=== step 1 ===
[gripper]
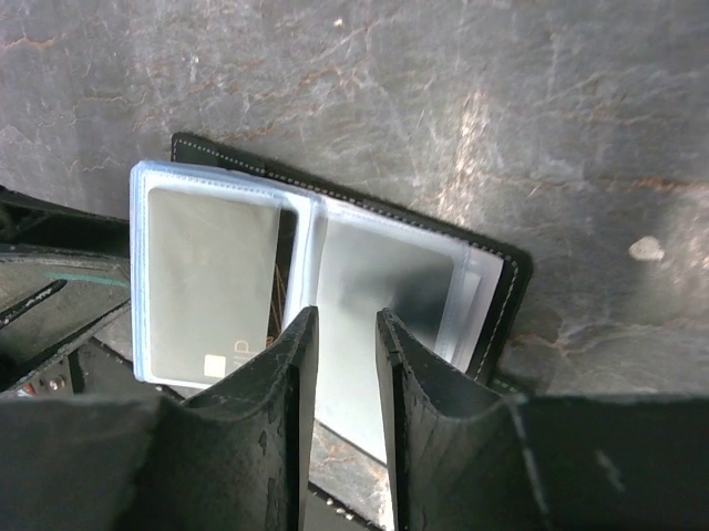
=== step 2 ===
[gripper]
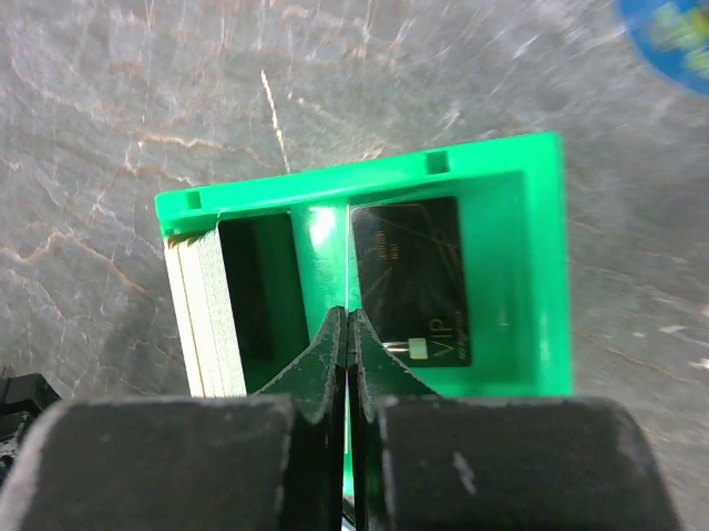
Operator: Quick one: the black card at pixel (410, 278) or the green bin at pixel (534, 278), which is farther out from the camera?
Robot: The black card.
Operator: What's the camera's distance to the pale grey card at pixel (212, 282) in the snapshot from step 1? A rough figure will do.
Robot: 17 cm.
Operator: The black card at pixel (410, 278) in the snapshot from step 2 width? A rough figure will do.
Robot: 5 cm.
